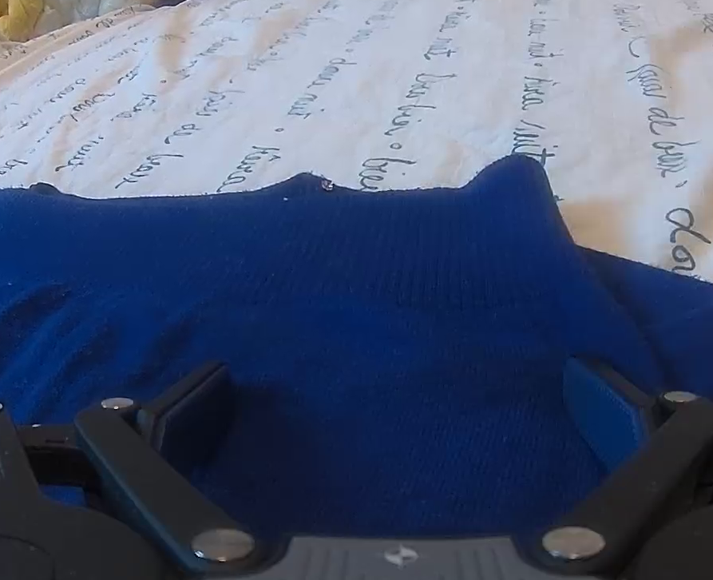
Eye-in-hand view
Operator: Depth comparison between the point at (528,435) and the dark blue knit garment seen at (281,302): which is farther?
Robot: the dark blue knit garment seen at (281,302)
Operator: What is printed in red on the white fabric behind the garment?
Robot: The printing on the white fabric is dark cursive writing, not red.
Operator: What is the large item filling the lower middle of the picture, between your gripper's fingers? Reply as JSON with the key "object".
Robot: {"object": "blue knit garment"}
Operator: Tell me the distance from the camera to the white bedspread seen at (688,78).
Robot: 29.1 centimetres
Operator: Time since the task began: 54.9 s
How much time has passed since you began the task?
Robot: 54.9 seconds
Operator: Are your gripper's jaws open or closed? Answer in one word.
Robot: Open
